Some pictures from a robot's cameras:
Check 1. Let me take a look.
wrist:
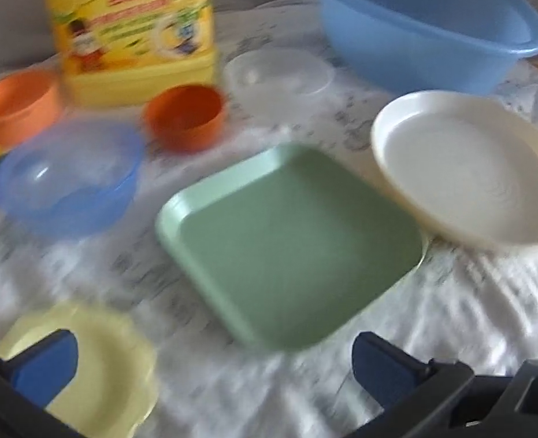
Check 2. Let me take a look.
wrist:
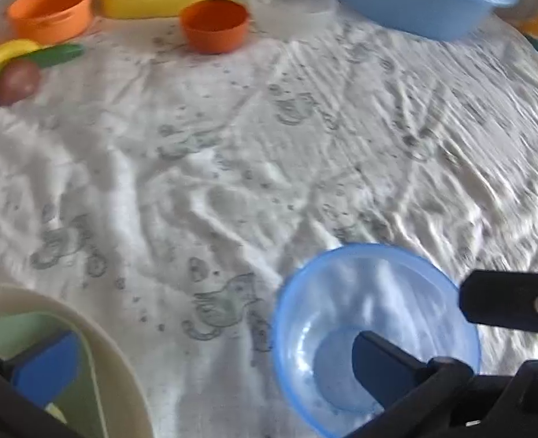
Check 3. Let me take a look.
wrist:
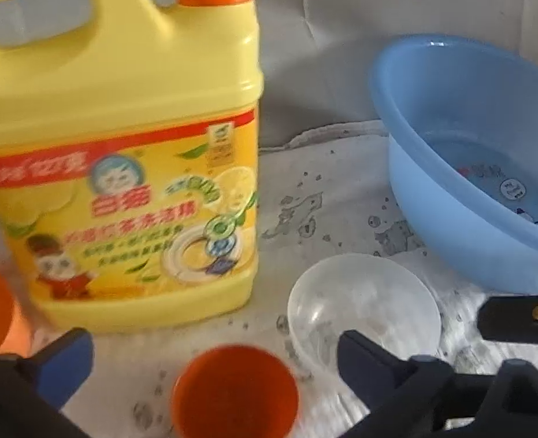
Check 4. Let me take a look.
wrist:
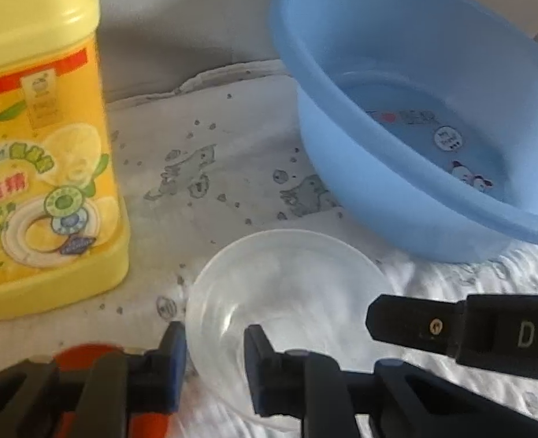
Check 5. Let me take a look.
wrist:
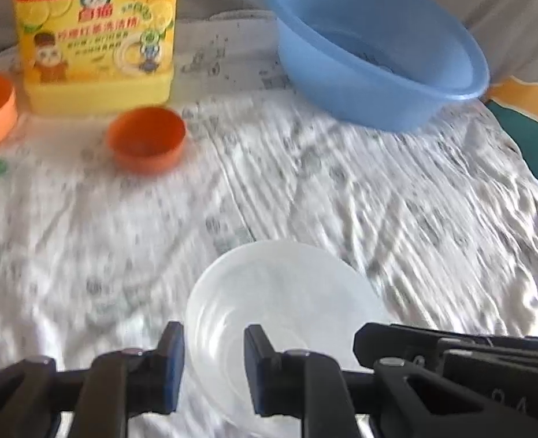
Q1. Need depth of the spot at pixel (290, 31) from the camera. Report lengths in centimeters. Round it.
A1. 40

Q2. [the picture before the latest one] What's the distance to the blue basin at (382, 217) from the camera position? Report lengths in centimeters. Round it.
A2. 25

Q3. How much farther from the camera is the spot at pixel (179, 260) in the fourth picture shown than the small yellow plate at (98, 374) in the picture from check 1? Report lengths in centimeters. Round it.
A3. 4

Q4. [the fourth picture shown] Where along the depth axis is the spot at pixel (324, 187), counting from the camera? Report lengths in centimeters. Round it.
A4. 30

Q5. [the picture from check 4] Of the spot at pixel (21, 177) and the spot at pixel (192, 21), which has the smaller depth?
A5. spot at pixel (21, 177)

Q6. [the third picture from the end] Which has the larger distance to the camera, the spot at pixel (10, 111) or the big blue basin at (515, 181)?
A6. big blue basin at (515, 181)

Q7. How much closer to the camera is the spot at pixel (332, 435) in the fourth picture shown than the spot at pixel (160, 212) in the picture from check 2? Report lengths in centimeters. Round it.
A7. 20

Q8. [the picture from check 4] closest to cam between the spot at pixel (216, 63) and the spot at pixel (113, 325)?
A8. spot at pixel (113, 325)

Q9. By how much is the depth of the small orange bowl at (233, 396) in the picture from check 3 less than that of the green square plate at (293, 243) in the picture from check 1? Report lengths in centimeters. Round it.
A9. 6

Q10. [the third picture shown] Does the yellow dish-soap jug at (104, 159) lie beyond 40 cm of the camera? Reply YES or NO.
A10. NO

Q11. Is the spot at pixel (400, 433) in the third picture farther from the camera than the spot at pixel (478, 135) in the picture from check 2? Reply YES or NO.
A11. NO

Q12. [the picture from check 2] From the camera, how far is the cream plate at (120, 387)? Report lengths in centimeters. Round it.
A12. 18

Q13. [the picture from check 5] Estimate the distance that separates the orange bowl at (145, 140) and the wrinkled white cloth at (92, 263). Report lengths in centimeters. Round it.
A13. 13

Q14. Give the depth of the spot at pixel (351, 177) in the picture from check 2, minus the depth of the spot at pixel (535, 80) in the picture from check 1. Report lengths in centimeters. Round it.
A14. -14

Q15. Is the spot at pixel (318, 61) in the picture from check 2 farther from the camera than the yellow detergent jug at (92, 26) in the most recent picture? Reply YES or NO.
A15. YES

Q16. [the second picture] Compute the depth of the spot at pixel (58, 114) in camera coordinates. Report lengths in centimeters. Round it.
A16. 31

